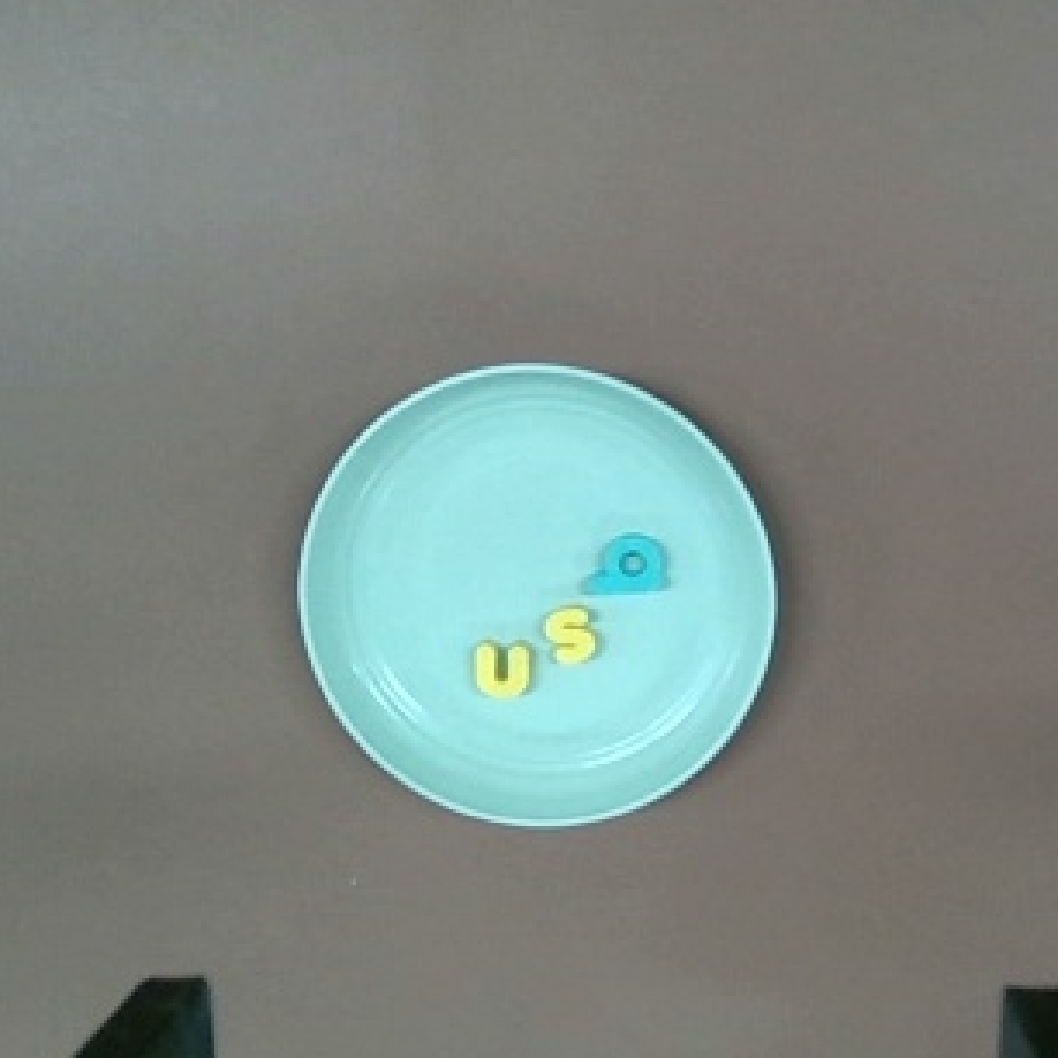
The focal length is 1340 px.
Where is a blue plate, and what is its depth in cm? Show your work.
Pixel: (534, 561)
Edge pixels: (369, 428), (704, 763)
Size in pixels = √((704 - 369)² + (763 - 428)²) = 474 px
Actual size ≈ 19.8 cm
Depth = focal length · actual size / size in pixels = 1340 · 19.8 / 474 = 56.0 cm
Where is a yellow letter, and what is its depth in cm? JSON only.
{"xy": [572, 630], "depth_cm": 57.4}
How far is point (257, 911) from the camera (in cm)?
61.6
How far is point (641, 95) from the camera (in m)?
0.54
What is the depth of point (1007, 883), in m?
0.60
